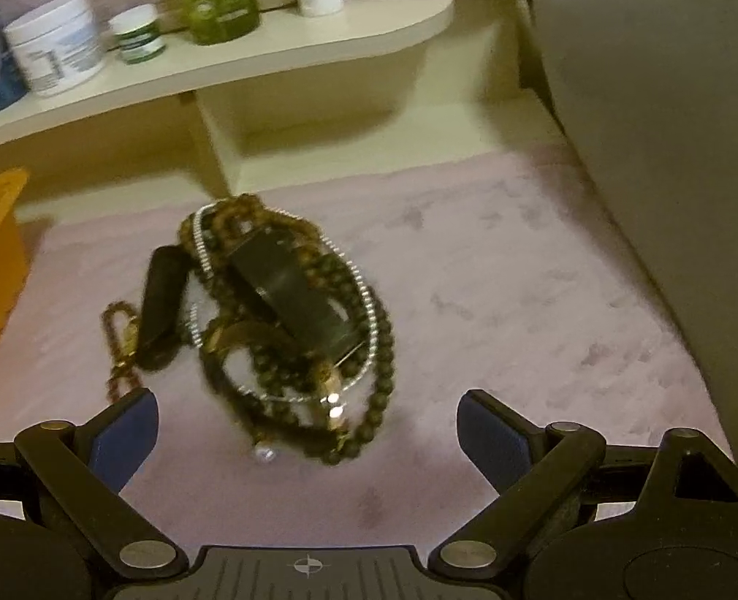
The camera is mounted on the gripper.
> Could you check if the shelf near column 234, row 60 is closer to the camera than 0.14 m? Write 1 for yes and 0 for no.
0
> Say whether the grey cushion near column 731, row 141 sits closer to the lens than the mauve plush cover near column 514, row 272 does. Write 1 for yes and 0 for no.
1
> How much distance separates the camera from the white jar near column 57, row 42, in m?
0.301 m.
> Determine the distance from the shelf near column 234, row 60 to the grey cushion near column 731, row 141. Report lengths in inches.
10.8 in.
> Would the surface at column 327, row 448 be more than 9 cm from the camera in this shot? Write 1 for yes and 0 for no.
1
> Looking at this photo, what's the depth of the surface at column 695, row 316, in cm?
22.8 cm.
